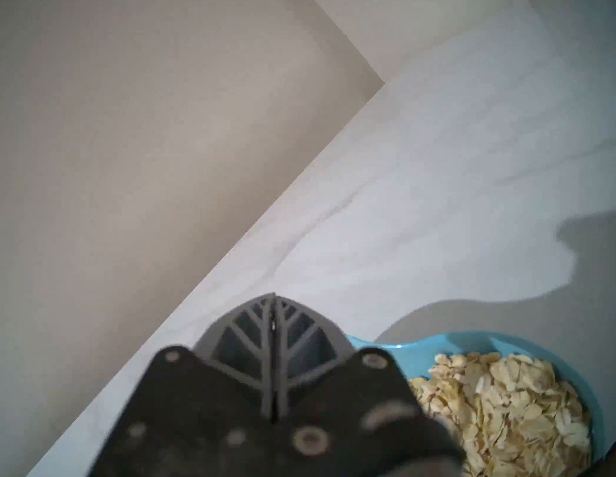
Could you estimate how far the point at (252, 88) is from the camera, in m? 0.837m.
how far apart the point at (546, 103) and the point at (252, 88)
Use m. 0.792m.
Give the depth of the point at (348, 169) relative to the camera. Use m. 0.528m.
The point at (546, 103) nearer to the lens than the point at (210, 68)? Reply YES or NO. YES.
